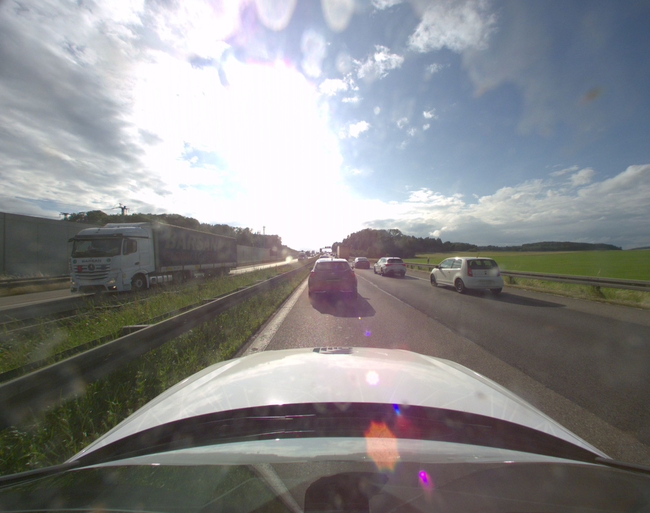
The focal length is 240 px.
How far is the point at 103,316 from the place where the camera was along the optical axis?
4506 millimetres

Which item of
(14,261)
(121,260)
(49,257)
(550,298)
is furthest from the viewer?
(49,257)

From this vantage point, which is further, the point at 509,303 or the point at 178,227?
the point at 178,227

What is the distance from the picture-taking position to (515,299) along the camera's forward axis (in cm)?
830

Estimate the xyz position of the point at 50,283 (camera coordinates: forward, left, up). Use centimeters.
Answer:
(1655, 1900, -191)

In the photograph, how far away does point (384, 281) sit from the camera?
14.7 meters

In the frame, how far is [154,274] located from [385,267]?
15.0 m

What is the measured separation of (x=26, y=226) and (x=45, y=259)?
309cm

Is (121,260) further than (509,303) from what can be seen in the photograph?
Yes

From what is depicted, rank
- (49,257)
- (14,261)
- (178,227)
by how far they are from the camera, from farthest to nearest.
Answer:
(49,257), (14,261), (178,227)

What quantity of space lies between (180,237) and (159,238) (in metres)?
2.14

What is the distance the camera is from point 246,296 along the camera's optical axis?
6.36 meters

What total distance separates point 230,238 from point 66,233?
48.5ft

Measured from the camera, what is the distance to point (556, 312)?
6290mm

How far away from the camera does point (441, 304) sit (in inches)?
291

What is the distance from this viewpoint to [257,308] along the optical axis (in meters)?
6.37

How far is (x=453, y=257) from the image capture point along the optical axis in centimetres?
1067

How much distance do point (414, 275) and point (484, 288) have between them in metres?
9.78

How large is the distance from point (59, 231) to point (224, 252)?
48.7ft

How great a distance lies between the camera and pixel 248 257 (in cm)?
7821

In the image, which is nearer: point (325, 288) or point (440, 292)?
point (325, 288)

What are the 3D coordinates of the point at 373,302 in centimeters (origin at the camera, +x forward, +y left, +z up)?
(792, -141, -152)

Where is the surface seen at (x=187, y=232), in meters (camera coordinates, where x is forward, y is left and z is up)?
(18.24, 10.67, 1.68)
